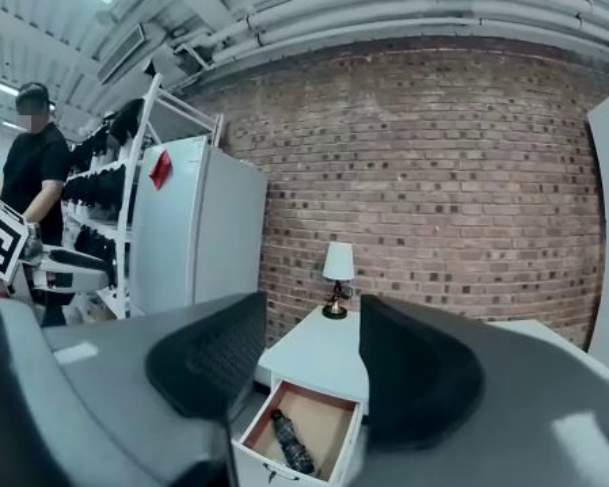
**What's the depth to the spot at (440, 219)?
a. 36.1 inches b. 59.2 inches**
a. 36.1 inches

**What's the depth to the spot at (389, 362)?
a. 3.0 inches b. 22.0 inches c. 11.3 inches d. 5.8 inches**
a. 3.0 inches

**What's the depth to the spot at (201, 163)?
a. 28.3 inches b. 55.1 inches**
a. 28.3 inches

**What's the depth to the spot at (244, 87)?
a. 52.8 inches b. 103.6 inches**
a. 52.8 inches

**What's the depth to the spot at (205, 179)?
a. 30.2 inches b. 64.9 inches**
a. 30.2 inches

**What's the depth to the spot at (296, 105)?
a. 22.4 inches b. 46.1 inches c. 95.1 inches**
b. 46.1 inches

